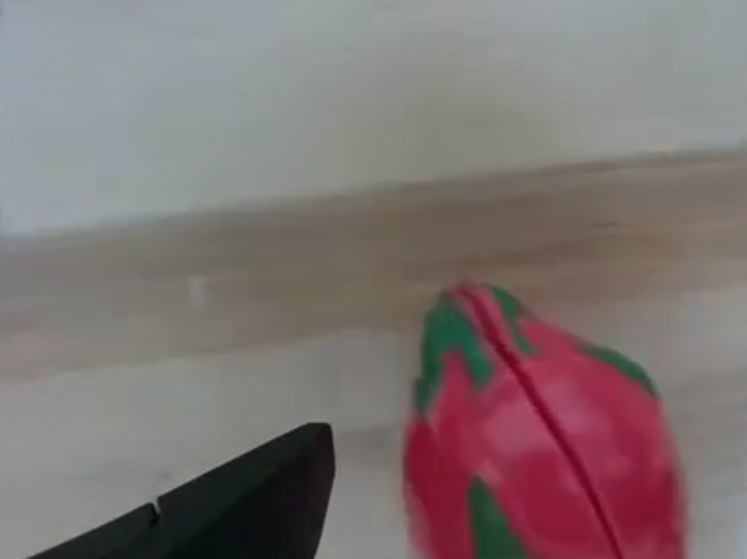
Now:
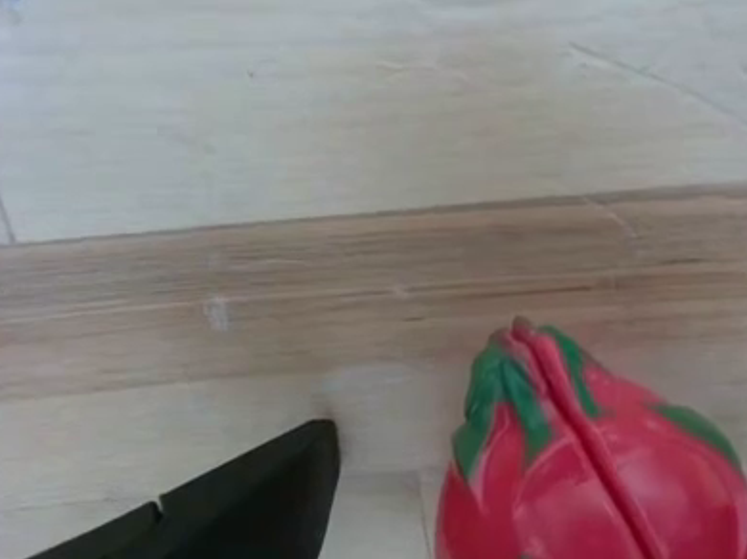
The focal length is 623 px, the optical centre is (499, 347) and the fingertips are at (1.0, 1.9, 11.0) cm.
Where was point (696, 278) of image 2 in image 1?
[621, 239]
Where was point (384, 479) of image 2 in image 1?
[360, 435]
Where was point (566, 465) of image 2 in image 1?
[506, 396]
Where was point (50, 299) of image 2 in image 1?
[42, 285]
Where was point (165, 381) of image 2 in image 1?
[156, 357]
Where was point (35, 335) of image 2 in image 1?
[30, 319]
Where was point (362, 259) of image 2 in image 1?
[325, 237]
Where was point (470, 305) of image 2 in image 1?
[423, 272]
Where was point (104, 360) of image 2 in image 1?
[97, 340]
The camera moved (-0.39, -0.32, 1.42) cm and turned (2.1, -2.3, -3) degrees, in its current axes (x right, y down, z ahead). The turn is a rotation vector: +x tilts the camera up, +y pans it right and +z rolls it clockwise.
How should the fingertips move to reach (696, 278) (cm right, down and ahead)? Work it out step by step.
Same point in image 1: (621, 239)
Lens distortion: small
With the camera's turn undone = (621, 239) rotated by (-2.1, 2.3, 3) degrees = (651, 269)
Parallax in x = 651 - 696 = -45 px
Pixels from centre = 651 - 499 = 152 px
Depth = (focal length * move right - pixels from centre * move ahead) / parallax = (623 * (-0.39) - 152 * 1.42) / (-45) = (-242.97 - 215.84) / (-45) = -458.81 / (-45) = 10.2 cm
Right of the camera = (x - centre x) * depth / focal length = (696 - 499) * 10.2 / 623 = 3.2 cm
Down from the camera = (y - centre y) * depth / focal length = (278 - 347) * 10.2 / 623 = -1.1 cm
Offset = (right, down, depth) - fingertips = (3.2, -1.1, 10.2) - (1.0, 1.9, 11.0) = (2.2, -3.0, -0.8) cm
Would the fingertips close on that exact spot? no
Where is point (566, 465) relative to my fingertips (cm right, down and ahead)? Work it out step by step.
Same point in image 1: (506, 396)
Lens distortion: small
With the camera's turn undone = (506, 396) rotated by (-2.1, 2.3, 3) degrees = (528, 420)
Parallax in y = 420 - 465 = -45 px
Pixels from centre = 420 - 347 = 73 px
Depth = (focal length * move down - pixels from centre * move ahead) / parallax = (623 * (-0.32) - 73 * 1.42) / (-45) = (-199.36 - 103.66) / (-45) = -303.02 / (-45) = 6.7 cm
Right of the camera = (x - centre x) * depth / focal length = (566 - 499) * 6.7 / 623 = 0.7 cm
Down from the camera = (y - centre y) * depth / focal length = (465 - 347) * 6.7 / 623 = 1.3 cm
Offset = (right, down, depth) - fingertips = (0.7, 1.3, 6.7) - (1.0, 1.9, 11.0) = (-0.3, -0.6, -4.3) cm
Would the fingertips close on that exact spot? no
